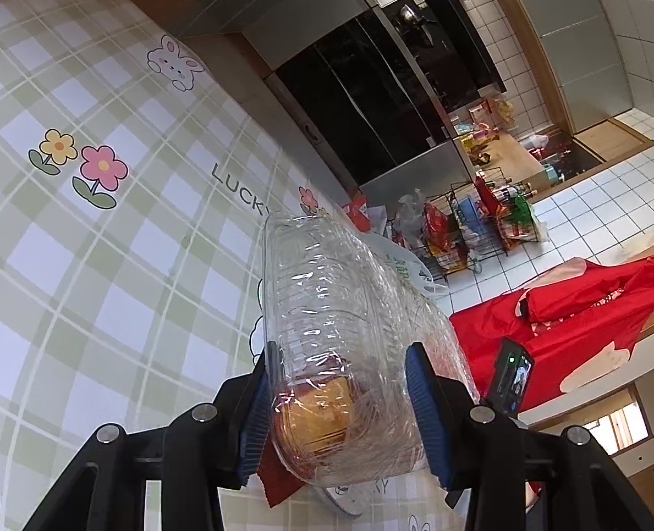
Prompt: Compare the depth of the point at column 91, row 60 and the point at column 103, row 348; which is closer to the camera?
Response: The point at column 103, row 348

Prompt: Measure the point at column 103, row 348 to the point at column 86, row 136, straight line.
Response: Roughly 0.155 m

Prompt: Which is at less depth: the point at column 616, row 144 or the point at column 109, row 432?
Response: The point at column 109, row 432

